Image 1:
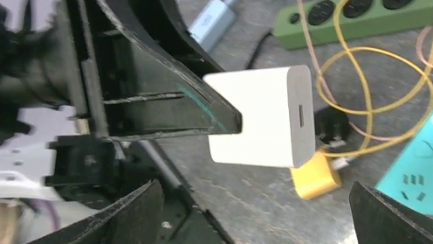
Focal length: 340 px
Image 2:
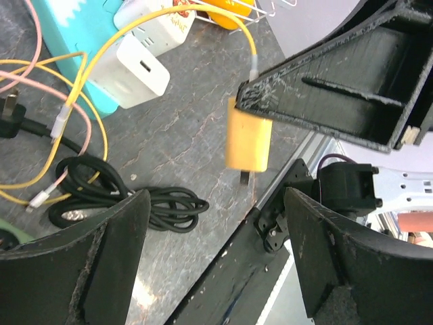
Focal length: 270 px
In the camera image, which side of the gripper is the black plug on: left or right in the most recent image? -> left
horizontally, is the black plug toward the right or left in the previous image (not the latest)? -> right
